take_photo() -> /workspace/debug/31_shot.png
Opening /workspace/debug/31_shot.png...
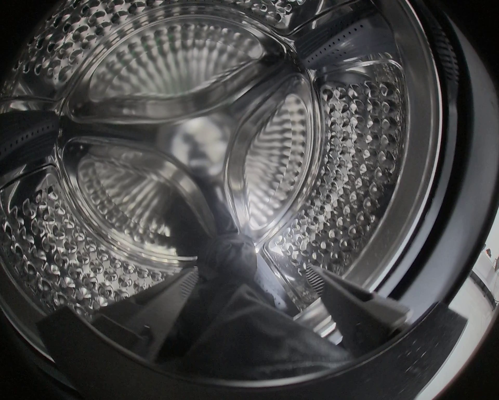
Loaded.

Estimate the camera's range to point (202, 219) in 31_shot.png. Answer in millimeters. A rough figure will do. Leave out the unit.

236

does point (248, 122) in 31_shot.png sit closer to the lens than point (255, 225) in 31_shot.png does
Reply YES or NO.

YES

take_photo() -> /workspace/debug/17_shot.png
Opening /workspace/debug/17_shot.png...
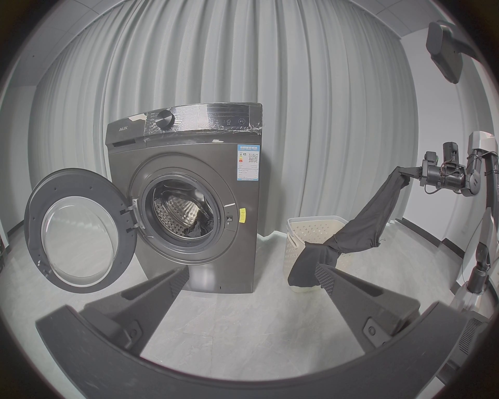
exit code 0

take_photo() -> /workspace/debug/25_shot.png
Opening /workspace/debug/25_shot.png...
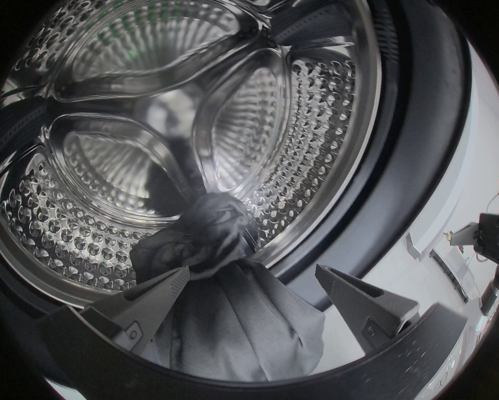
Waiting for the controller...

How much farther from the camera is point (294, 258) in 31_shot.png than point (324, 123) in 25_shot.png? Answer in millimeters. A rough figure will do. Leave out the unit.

48

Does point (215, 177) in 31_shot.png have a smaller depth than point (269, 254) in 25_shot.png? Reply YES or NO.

NO

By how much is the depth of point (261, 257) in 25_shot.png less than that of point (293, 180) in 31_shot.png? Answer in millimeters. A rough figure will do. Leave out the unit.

140

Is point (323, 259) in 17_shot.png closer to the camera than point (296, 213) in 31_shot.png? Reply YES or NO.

NO

